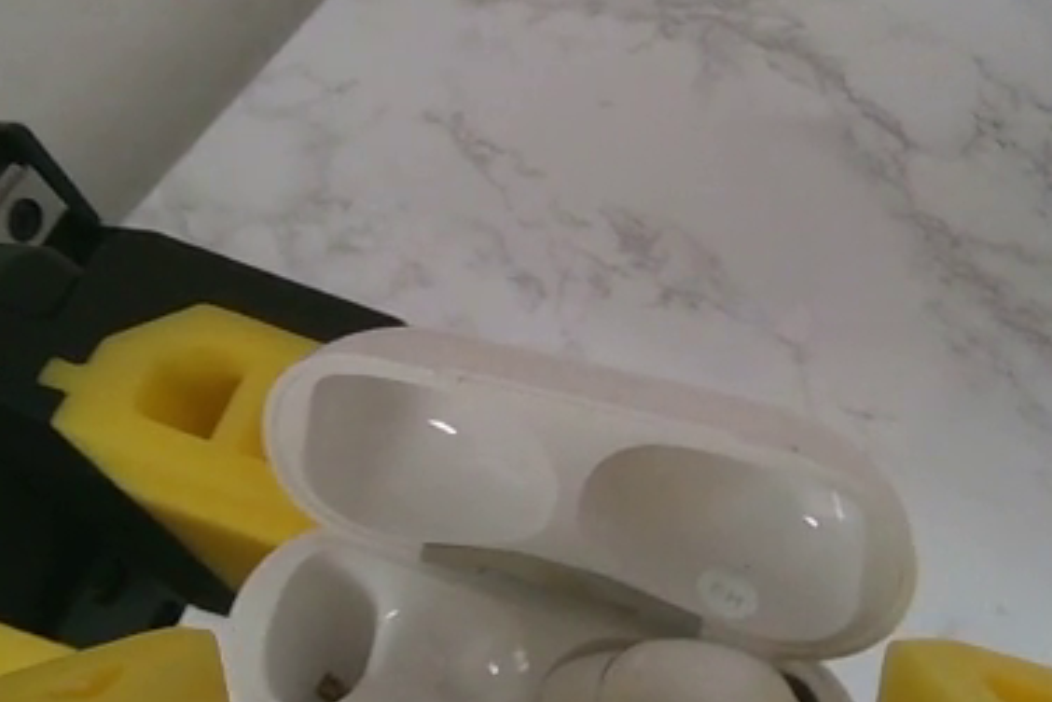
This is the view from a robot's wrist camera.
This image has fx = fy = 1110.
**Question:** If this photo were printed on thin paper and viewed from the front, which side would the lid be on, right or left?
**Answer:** Right.

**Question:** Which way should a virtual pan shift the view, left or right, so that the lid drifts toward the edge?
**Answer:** Left.

